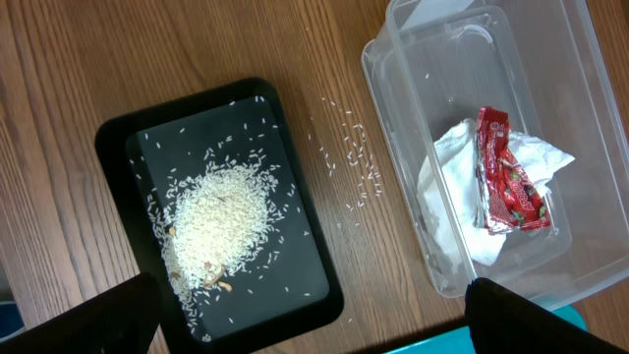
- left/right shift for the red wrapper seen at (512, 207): 206 millimeters right.
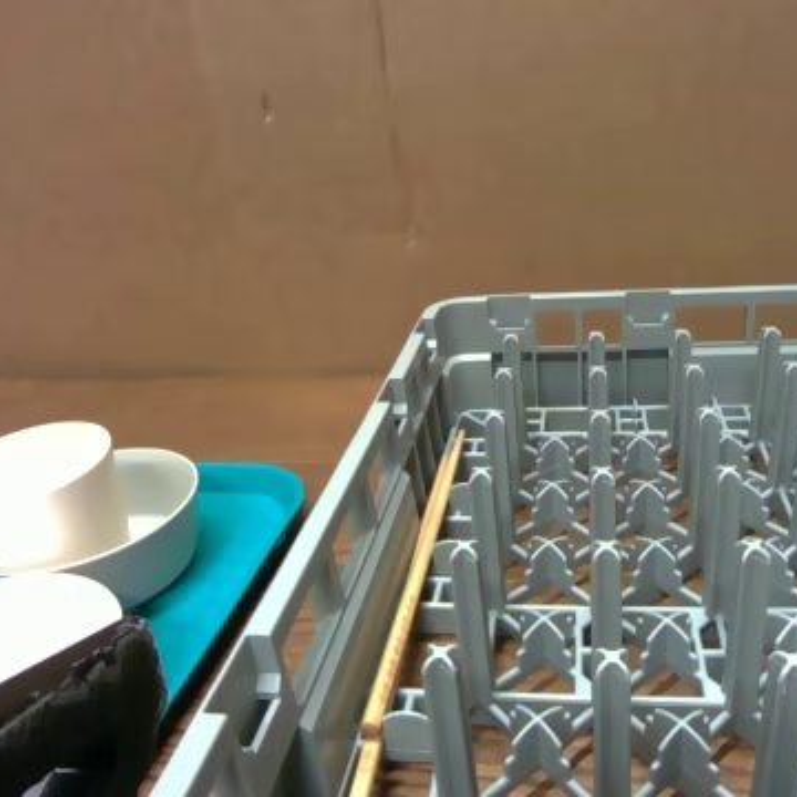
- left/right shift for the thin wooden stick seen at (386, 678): 46 millimeters left.
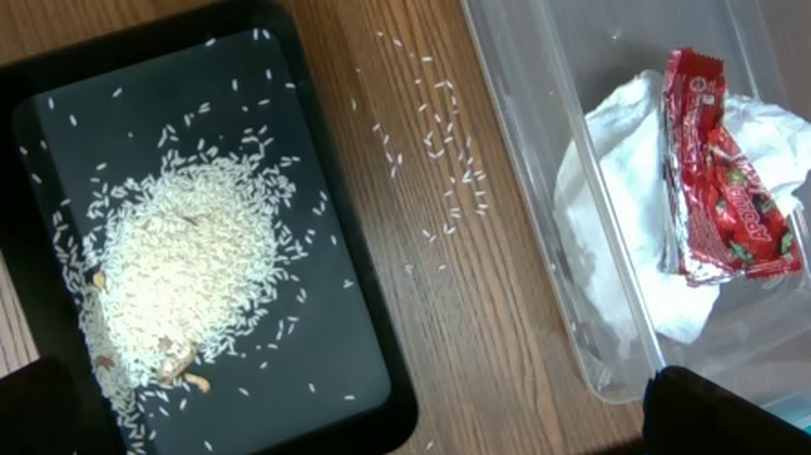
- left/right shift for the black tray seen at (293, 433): 45 millimeters left.
